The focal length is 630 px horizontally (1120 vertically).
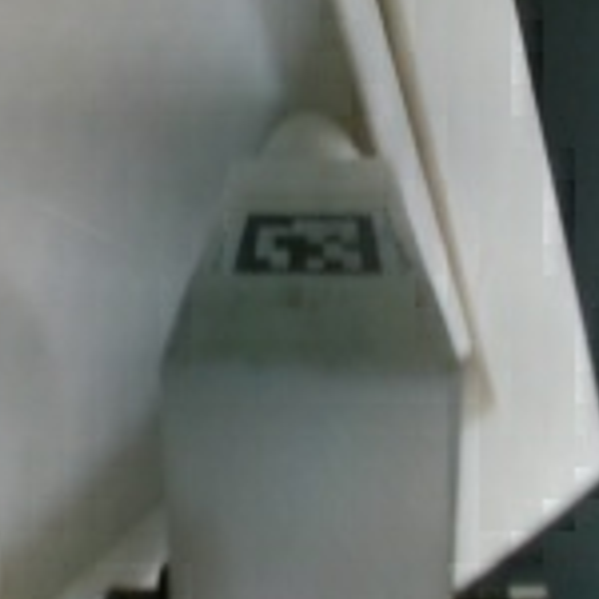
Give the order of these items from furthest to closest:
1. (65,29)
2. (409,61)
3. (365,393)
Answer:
(65,29), (409,61), (365,393)

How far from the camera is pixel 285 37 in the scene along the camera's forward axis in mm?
156

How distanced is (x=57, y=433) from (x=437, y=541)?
0.415ft

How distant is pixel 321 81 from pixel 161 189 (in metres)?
0.043

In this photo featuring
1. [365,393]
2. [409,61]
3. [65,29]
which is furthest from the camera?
[65,29]

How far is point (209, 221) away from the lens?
0.161 metres

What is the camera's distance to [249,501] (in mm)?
67

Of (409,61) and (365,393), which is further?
(409,61)

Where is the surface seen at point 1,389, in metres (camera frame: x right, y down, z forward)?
(-0.079, 0.013, 0.164)

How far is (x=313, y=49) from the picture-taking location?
15.6 centimetres

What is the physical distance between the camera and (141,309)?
163 millimetres

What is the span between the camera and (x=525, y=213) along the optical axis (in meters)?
0.135

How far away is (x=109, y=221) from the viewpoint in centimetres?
16.0

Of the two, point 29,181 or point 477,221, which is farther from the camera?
point 29,181

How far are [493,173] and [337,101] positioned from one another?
0.136ft

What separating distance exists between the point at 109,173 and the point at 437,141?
0.265 ft

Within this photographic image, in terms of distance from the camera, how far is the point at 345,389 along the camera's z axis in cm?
6.6

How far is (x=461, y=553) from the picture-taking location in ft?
0.472

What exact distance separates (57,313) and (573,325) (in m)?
0.124

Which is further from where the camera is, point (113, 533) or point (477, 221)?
point (113, 533)

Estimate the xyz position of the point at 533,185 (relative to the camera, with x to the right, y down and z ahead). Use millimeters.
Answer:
(48, -13, 134)

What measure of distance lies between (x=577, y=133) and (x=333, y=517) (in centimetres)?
12.1

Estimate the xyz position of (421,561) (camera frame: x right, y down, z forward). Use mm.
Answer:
(13, 16, 68)
